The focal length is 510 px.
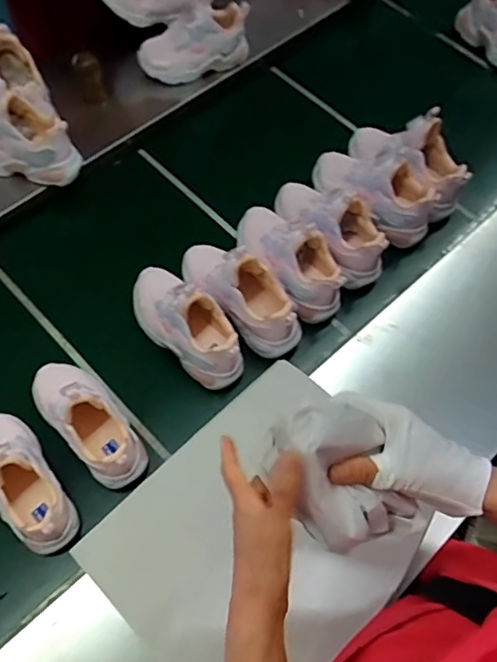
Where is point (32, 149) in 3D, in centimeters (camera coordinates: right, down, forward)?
(-31.5, -25.7, 77.7)

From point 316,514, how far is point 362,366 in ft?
1.23

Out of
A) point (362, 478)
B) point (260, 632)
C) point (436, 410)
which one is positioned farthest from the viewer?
point (436, 410)

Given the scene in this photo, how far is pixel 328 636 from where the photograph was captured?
50.8 cm

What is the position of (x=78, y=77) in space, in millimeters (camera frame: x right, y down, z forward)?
(-277, -399, 891)

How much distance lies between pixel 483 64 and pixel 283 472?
1000mm

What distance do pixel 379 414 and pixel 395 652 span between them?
195 millimetres

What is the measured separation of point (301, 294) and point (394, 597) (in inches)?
15.93

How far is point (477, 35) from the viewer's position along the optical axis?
104.4 centimetres

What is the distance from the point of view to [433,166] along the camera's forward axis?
2.856 feet

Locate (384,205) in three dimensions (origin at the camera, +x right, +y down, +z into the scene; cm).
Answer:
(19.8, -17.5, 80.5)

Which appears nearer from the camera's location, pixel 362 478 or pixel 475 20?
pixel 362 478

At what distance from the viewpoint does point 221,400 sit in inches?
27.45

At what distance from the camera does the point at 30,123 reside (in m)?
0.81

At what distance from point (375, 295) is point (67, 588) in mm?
604

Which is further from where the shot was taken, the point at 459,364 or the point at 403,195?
the point at 403,195

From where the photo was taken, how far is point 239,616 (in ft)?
1.03

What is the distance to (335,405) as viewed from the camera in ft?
1.31

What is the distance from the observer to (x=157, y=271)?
742 mm

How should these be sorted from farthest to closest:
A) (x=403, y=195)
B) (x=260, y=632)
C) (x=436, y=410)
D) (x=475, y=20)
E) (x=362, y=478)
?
1. (x=475, y=20)
2. (x=403, y=195)
3. (x=436, y=410)
4. (x=362, y=478)
5. (x=260, y=632)

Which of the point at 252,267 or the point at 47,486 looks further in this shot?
the point at 252,267

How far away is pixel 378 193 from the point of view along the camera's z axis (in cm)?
80.0

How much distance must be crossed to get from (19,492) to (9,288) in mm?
332
